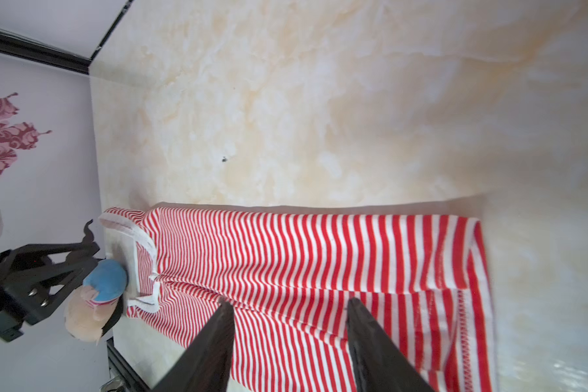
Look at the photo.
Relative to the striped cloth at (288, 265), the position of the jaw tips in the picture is lower.
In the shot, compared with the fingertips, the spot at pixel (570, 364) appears lower.
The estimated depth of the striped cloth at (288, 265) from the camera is 219 millimeters.
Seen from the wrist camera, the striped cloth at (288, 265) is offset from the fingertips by 4 millimeters to the left.
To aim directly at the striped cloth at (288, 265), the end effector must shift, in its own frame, down.
